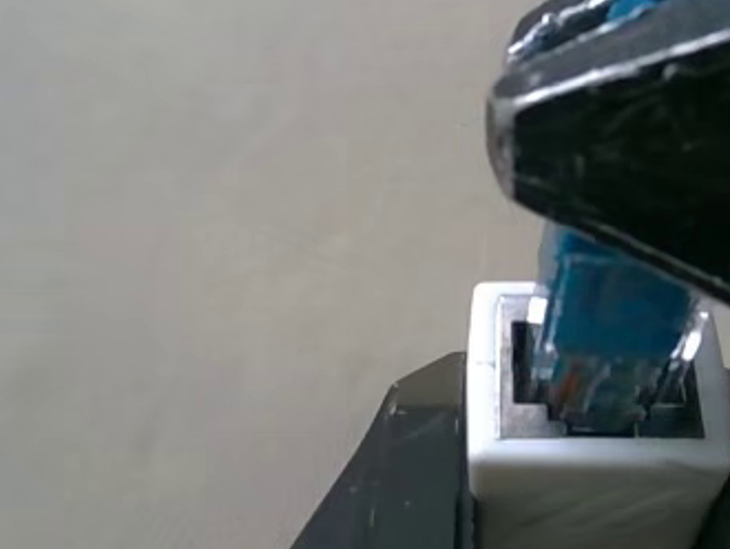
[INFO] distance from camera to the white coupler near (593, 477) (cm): 6.6
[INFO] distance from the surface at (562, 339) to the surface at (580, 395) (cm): 0.6
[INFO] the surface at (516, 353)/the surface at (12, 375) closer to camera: surface at (516, 353)
